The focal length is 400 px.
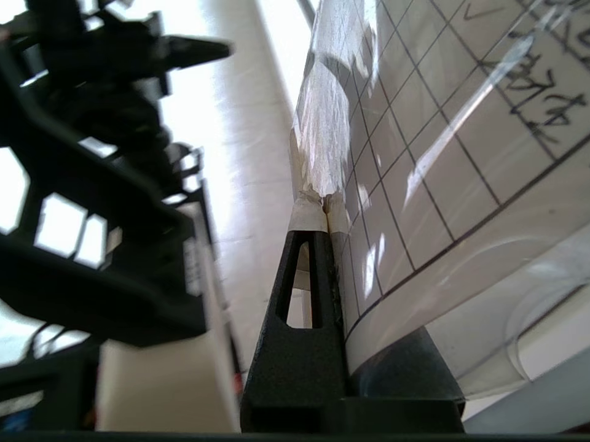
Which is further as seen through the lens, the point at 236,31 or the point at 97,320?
the point at 236,31

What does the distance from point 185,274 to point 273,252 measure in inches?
54.42

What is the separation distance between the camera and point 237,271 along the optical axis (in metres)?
1.568

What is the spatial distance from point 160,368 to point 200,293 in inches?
1.85

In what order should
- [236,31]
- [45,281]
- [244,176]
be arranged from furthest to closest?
[236,31]
[244,176]
[45,281]

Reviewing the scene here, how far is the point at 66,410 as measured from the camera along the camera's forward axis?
0.383 metres

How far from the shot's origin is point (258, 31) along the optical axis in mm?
2761

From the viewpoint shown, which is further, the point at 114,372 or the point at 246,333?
the point at 246,333

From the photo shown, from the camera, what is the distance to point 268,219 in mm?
1736

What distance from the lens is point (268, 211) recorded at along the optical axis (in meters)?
1.768

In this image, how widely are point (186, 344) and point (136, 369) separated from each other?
0.030m

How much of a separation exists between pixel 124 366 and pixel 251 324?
4.068ft

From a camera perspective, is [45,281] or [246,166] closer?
[45,281]

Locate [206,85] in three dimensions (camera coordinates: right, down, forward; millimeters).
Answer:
(-515, -792, 2359)

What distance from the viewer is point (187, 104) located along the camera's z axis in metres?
2.244

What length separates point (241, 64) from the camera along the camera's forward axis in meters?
2.508

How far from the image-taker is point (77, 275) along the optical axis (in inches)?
7.06

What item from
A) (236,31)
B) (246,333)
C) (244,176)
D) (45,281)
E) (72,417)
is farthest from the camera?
(236,31)

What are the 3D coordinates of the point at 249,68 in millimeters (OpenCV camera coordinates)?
(-277, -942, 2487)

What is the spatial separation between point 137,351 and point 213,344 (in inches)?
1.64

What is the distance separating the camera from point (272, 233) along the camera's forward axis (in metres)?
1.689

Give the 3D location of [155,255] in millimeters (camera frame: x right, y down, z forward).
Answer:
(-85, 21, 245)

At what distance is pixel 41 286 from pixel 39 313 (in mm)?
15
